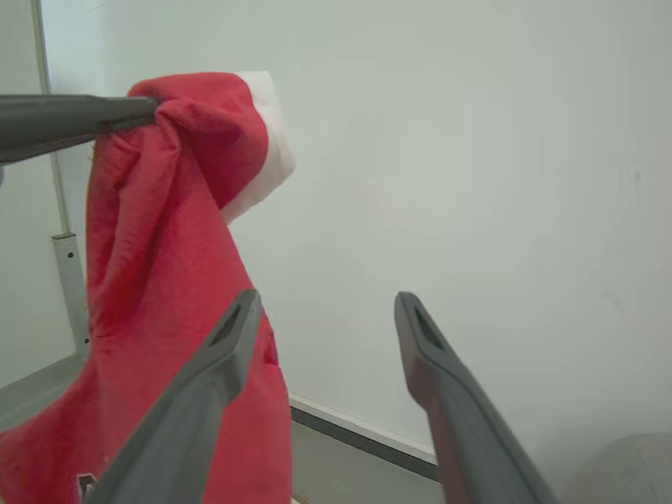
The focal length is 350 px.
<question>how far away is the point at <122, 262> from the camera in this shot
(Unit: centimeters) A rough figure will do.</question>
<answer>14</answer>
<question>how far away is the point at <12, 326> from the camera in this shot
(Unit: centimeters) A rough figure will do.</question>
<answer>66</answer>
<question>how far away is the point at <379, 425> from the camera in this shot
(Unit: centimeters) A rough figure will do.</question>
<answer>68</answer>
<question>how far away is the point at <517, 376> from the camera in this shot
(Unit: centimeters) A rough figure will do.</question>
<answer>54</answer>
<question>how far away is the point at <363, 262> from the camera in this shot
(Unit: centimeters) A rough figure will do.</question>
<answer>61</answer>
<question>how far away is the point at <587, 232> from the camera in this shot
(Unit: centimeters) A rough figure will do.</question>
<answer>46</answer>
